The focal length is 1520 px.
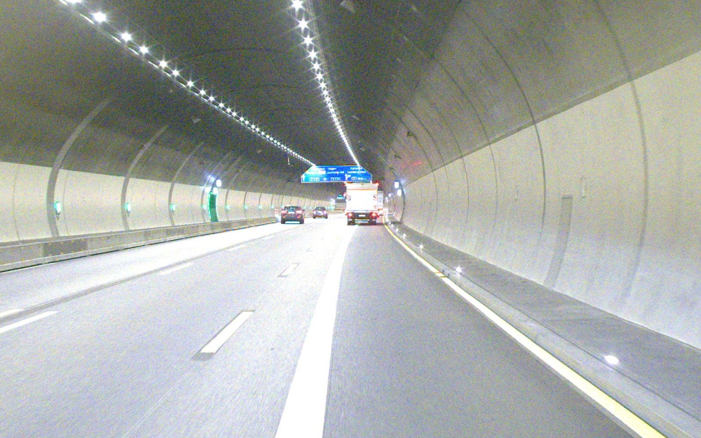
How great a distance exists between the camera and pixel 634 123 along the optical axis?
20.3 m

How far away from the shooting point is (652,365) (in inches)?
546

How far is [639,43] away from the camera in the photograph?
18494mm

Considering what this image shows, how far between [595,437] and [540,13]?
14111mm

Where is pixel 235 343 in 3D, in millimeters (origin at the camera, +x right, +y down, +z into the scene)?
(-1256, 1351, 16603)

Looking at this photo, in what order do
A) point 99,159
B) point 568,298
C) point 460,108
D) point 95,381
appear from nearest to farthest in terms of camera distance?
point 95,381 < point 568,298 < point 460,108 < point 99,159

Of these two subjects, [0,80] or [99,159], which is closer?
[0,80]

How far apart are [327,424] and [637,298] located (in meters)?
9.47

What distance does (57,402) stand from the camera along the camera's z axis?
11.5 metres

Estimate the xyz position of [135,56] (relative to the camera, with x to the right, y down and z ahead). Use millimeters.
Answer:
(-8299, -6202, 58526)

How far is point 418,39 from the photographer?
1606 inches

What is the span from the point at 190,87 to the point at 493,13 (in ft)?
161

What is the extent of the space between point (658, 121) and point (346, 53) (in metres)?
41.5

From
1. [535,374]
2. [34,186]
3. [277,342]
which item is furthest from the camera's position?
[34,186]

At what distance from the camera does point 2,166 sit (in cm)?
5400

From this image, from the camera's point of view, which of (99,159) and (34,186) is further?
(99,159)

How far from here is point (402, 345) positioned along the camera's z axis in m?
16.7

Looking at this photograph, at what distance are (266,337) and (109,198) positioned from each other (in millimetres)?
60399

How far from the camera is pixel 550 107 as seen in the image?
2772 centimetres

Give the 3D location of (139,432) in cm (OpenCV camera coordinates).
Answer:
(-139, 140, 1002)

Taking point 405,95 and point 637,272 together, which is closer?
point 637,272

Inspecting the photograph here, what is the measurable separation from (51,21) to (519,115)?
59.8ft

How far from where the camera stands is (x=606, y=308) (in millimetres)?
21104
